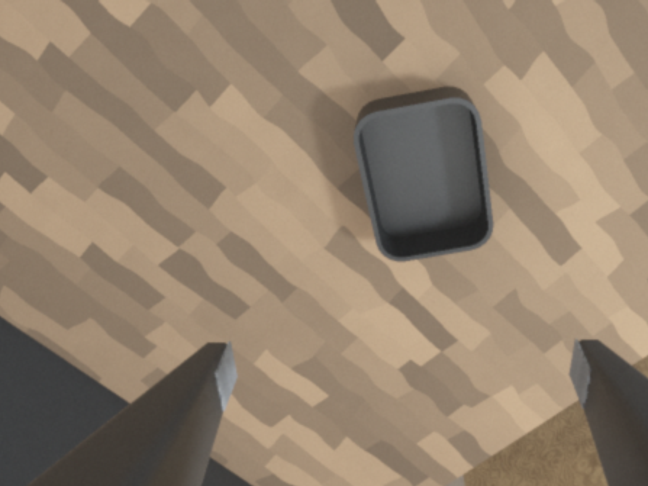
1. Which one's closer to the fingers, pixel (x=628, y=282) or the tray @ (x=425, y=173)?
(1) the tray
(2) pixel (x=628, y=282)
1
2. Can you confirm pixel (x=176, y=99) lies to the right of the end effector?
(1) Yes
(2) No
2
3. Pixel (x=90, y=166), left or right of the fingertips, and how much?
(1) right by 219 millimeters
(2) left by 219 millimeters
2
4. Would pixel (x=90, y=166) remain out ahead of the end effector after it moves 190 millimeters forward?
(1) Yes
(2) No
1
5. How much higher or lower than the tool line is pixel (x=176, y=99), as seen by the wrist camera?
up by 14 millimeters
